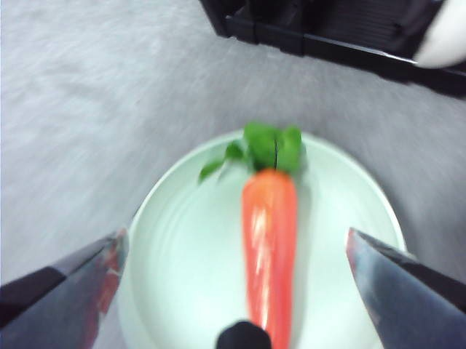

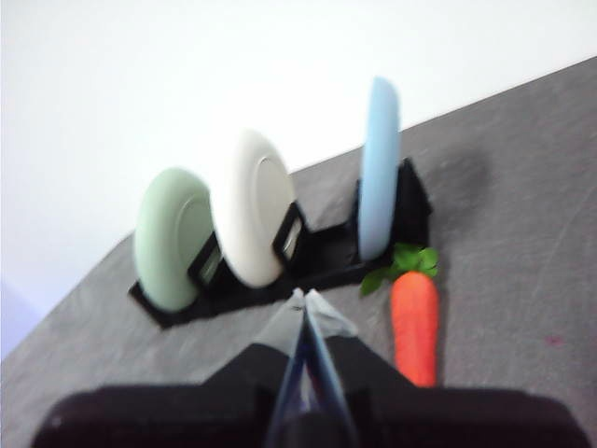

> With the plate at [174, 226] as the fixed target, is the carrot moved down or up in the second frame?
up
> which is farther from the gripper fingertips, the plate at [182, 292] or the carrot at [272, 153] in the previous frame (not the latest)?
plate
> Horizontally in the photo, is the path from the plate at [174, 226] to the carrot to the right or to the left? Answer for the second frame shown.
right
